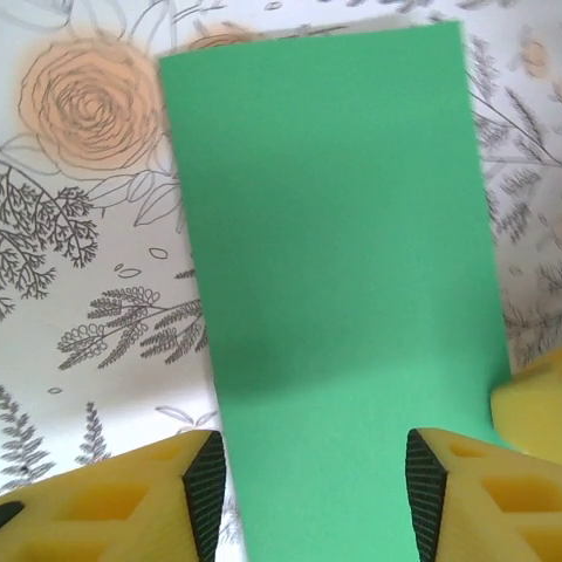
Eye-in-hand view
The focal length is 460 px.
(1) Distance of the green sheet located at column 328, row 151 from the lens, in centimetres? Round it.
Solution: 15 cm
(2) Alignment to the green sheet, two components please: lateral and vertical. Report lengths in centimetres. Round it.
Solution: Right by 0 cm and up by 4 cm
